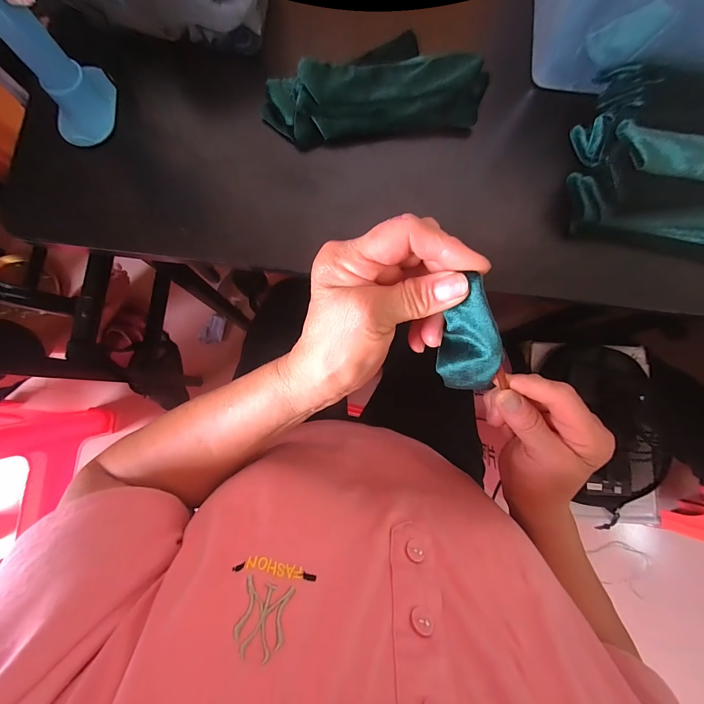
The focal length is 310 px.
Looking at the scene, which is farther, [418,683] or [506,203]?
[506,203]

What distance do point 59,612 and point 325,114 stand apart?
1.306ft

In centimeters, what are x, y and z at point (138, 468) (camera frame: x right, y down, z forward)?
(-16.6, 9.1, 24.5)

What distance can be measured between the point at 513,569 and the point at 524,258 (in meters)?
0.338

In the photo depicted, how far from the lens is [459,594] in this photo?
0.192m

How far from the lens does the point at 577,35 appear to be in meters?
0.288

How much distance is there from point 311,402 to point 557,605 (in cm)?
21.4

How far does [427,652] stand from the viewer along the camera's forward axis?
0.525 feet

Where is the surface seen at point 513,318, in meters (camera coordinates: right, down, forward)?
(0.364, -0.075, 0.708)

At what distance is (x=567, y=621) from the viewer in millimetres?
203

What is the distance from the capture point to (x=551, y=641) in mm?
182

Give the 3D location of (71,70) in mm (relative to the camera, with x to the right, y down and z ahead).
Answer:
(-254, -254, 283)

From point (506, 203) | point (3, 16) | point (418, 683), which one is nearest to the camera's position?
point (418, 683)

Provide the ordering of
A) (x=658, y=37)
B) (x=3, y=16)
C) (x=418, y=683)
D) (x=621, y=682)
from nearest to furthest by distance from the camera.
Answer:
(x=418, y=683) < (x=621, y=682) < (x=3, y=16) < (x=658, y=37)

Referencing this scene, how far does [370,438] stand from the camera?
13.41 inches

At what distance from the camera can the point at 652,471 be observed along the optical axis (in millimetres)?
569

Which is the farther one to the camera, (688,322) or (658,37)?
(688,322)

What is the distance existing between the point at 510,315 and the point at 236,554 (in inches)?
27.98

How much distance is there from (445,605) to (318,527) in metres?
0.086

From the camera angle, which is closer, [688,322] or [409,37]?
[409,37]

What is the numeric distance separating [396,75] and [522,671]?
1.535 ft

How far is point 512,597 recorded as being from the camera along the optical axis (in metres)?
0.198

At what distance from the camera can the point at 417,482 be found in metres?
0.275
